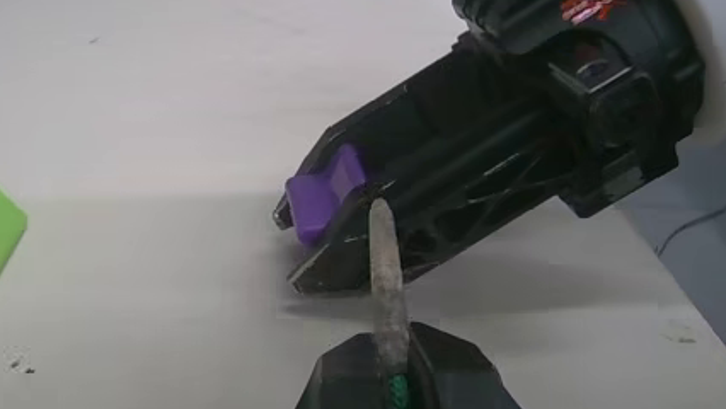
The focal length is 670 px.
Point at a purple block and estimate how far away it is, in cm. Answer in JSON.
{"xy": [317, 193], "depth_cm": 18.5}
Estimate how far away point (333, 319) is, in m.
0.177
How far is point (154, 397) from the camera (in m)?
0.155
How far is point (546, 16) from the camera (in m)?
0.141
